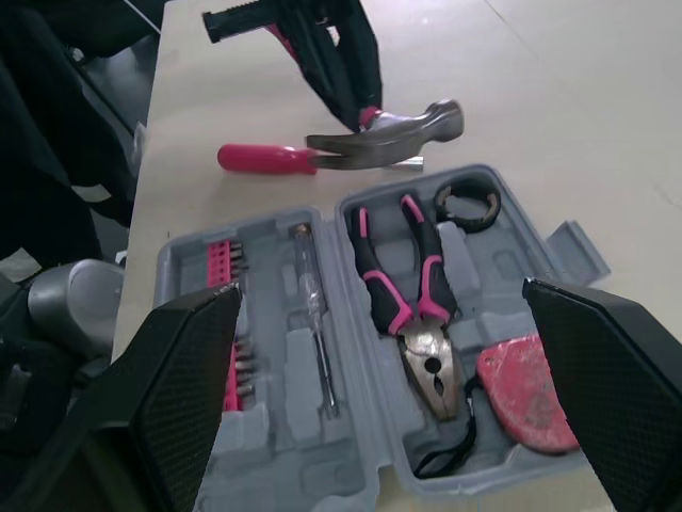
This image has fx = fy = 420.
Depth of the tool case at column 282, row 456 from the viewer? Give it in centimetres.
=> Approx. 21.6 centimetres.
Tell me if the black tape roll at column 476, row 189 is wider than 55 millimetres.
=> No.
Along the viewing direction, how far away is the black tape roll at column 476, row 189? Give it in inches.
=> Approx. 11.5 inches.
